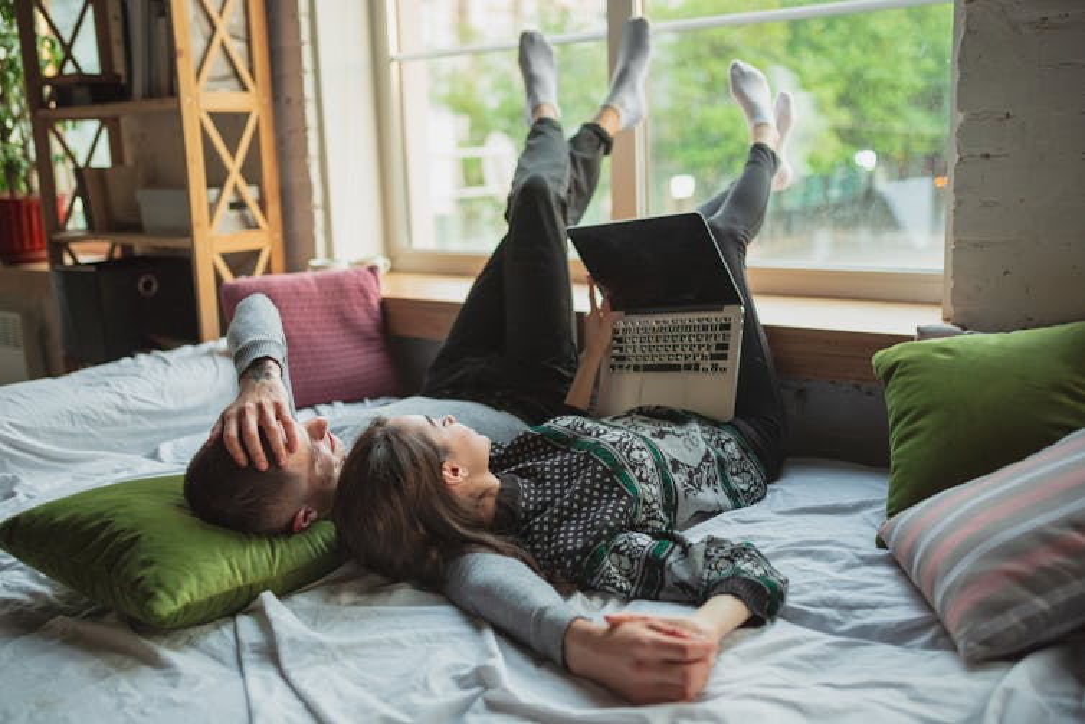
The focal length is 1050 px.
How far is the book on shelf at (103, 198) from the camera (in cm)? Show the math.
Edges: (77, 186), (137, 186)
Actual size ≈ 18.4 cm
Size in the image = 137 - 77 = 60 px
Depth = focal length * actual size / size in the image = 1050 * 18.4 / 60 = 322.0 cm
